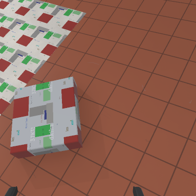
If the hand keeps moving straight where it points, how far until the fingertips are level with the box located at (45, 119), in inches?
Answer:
Around 4.8 inches.
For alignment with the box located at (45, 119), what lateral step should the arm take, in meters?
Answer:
Left: 0.044 meters.
